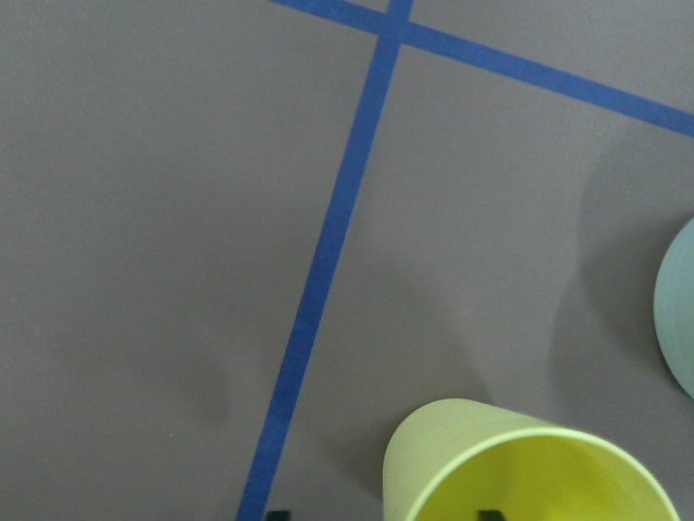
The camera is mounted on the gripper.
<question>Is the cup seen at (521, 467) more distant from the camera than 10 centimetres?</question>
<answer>Yep.</answer>
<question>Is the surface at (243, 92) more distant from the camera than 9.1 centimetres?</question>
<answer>Yep.</answer>
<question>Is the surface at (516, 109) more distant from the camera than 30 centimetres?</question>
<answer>Nope.</answer>
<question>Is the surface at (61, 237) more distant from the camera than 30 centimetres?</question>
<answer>Nope.</answer>
